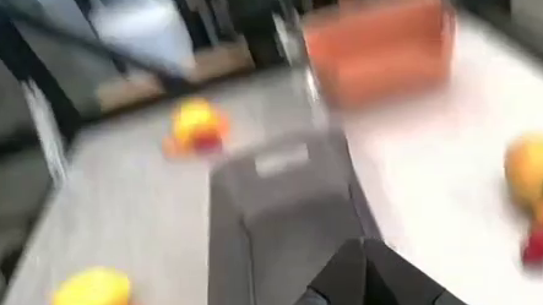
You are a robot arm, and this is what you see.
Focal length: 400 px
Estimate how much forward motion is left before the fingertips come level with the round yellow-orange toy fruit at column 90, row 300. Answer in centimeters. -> 20 cm
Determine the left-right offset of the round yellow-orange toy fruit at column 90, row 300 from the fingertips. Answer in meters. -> left 0.23 m
